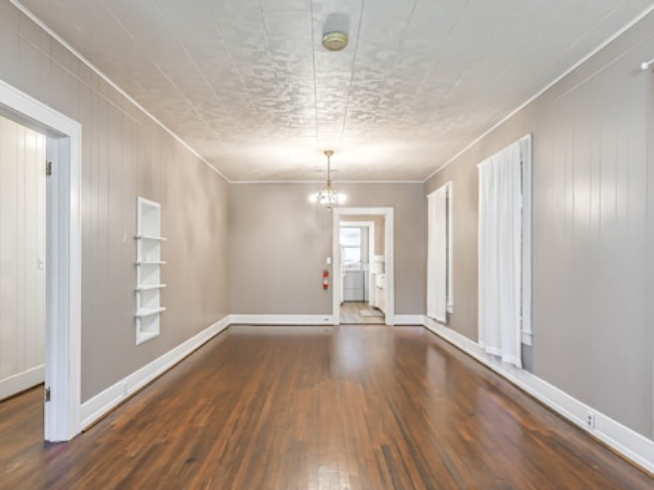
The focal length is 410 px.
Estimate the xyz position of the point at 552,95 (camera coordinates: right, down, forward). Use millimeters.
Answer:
(1899, -1256, 3584)

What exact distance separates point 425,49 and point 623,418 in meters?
2.78

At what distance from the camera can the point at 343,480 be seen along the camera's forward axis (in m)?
2.27

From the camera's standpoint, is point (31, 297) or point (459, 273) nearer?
point (31, 297)

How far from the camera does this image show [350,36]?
2.77 metres

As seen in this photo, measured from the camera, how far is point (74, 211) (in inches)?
112

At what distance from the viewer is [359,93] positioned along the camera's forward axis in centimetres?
371

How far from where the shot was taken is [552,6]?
251 cm

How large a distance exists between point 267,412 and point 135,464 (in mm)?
1122

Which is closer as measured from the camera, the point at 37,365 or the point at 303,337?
the point at 37,365

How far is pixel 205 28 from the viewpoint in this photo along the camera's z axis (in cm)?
264

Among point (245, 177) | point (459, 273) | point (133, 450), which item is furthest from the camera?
point (245, 177)

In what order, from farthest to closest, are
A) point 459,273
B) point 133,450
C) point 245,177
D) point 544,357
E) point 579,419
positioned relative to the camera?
point 245,177
point 459,273
point 544,357
point 579,419
point 133,450

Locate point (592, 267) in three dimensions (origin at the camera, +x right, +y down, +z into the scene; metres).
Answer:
(1.91, 0.17, 3.02)

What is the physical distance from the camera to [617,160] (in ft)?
9.19

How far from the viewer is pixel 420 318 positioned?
7717 mm

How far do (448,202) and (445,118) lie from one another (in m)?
2.19

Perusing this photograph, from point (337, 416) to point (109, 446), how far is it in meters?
1.65

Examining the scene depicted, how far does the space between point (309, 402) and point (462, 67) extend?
9.91 feet

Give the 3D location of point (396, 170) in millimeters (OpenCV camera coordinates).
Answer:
(1139, -1225, 6900)

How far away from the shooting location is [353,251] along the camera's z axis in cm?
1242

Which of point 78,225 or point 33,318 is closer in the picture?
point 78,225

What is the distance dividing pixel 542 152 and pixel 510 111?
739 millimetres
